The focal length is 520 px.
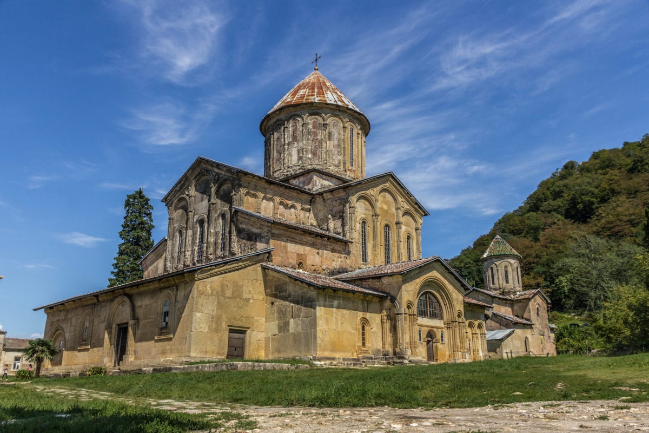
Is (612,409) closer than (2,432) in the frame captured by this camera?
No

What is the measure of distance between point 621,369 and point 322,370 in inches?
359

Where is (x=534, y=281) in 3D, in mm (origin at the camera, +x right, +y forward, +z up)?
(27113, 67438, -8431)

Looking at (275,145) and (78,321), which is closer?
(78,321)

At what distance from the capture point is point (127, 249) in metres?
38.9

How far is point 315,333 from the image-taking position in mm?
21031

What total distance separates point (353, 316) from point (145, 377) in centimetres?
916

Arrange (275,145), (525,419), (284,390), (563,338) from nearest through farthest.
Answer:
(525,419) < (284,390) < (275,145) < (563,338)

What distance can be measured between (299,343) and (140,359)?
7170mm

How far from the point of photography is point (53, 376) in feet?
85.7

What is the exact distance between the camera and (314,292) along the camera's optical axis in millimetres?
21438

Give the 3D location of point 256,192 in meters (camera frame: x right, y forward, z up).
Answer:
(-3.60, 27.45, 1.27)

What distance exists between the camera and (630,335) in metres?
27.5

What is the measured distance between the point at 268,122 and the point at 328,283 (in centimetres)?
1605

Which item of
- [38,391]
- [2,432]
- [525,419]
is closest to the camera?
[2,432]

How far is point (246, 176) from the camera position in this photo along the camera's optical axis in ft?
88.2

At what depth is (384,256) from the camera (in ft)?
99.2

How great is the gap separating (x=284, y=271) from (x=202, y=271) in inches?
140

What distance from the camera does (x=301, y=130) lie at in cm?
3284

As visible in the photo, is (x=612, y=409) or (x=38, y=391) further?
(x=38, y=391)

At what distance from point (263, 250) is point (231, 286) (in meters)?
2.21

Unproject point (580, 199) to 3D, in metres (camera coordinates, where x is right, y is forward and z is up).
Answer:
(38.18, 77.88, 2.55)

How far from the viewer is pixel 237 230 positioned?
84.5ft
